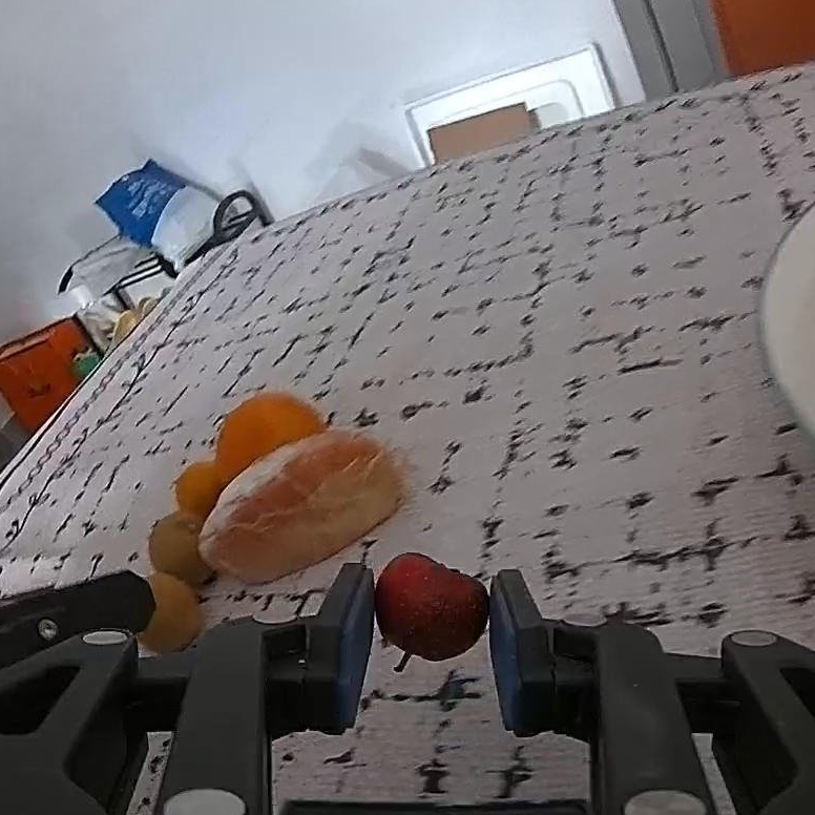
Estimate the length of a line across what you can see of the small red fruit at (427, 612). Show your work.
Actual span ≈ 1.6 cm
Endpoints: (409, 654), (447, 567)
Span in pixels = √((447 - 409)² + (654 - 567)²) = 95 px
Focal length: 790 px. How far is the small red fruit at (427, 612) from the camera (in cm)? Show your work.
Distance from the camera = focal length × actual span / span in pixels = 790 × 1.6 / 95 = 13.3 cm
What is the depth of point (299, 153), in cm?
187.1
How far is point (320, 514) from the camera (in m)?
0.243
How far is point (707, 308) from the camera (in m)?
0.268
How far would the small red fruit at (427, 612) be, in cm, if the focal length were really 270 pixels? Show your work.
Distance from the camera = focal length × actual span / span in pixels = 270 × 1.6 / 95 = 4.5 cm
